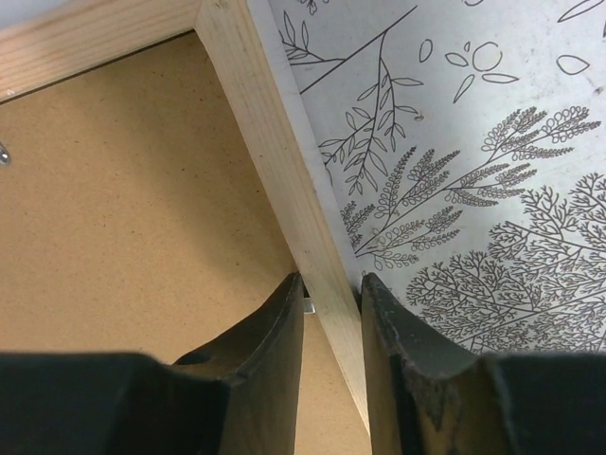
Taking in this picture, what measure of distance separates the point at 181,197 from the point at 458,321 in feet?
0.385

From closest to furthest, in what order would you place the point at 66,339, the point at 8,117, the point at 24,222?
1. the point at 8,117
2. the point at 24,222
3. the point at 66,339

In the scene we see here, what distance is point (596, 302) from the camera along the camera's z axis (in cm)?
14.7

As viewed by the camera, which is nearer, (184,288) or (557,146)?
(557,146)

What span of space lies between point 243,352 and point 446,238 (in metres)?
0.093

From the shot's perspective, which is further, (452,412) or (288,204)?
(288,204)

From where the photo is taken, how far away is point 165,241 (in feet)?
0.512

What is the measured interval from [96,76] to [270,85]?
55mm

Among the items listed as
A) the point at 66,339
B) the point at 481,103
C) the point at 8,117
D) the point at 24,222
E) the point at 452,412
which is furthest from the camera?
the point at 66,339

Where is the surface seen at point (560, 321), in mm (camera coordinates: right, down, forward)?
(102, 37, 153)

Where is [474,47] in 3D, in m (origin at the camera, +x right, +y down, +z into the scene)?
(0.049, -0.051, 0.114)

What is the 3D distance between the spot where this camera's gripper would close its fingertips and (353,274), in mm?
8

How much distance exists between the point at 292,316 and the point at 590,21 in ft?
0.372

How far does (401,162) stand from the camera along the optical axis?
134mm

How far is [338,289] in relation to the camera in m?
0.148

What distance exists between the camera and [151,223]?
0.153 meters

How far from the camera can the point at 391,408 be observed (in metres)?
0.070

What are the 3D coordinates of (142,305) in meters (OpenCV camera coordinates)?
(-0.066, 0.032, 0.174)

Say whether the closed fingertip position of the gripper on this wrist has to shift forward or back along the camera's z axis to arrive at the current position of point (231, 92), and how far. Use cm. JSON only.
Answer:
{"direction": "back", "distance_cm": 2.8}

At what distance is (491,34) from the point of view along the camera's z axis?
0.111 metres

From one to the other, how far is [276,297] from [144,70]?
7.8cm

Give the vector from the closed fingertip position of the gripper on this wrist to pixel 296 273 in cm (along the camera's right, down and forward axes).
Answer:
(-1.3, -0.4, -0.4)

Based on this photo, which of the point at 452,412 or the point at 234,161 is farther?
the point at 234,161

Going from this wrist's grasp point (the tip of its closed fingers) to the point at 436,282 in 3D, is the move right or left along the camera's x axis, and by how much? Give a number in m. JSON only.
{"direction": "right", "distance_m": 0.040}

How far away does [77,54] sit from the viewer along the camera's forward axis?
0.396ft

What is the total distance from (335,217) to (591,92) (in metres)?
0.087

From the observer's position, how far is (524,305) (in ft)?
0.501
